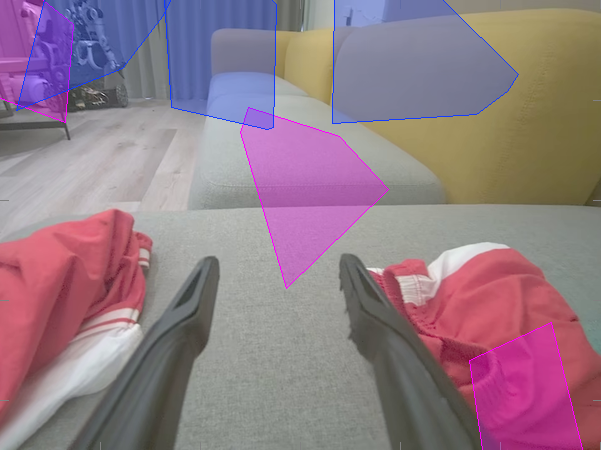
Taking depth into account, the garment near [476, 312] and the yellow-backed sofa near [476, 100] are 62.5 cm apart.
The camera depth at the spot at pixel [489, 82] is 65.2 cm.
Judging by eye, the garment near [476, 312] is 21.1 cm from the camera.
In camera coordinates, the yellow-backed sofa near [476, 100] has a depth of 68.1 cm.
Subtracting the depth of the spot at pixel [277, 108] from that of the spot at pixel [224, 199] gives -54.1 cm.
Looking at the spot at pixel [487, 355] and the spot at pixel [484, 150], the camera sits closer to the spot at pixel [487, 355].
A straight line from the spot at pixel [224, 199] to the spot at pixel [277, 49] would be 242.5 cm long.
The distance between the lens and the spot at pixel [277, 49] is 256.1 cm.
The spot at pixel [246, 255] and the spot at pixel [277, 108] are 93.5 cm apart.
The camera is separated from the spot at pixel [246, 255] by 31.3 cm.
